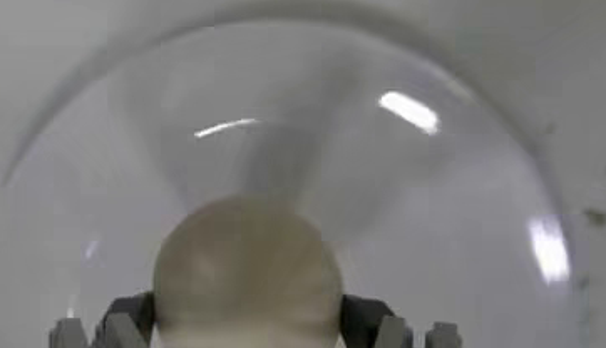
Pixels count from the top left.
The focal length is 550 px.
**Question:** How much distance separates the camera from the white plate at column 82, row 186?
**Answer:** Roughly 291mm.

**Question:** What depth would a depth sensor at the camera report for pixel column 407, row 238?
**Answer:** 324mm or so.

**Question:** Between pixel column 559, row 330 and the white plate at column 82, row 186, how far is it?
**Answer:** About 293mm apart.

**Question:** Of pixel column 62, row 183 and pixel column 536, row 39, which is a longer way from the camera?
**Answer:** Pixel column 536, row 39 is farther.

